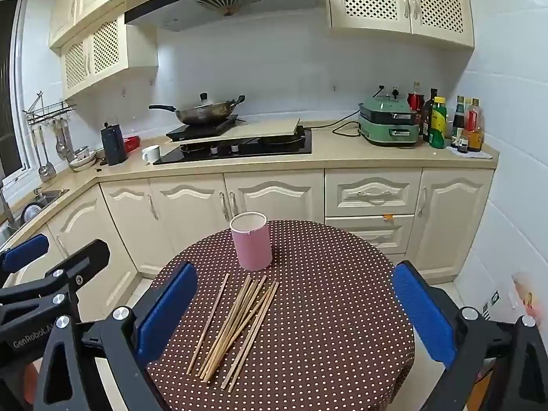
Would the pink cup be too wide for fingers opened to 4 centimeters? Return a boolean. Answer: True
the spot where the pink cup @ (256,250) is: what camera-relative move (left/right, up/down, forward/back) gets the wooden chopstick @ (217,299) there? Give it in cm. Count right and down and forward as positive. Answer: +7.4, -9.3, +5.8
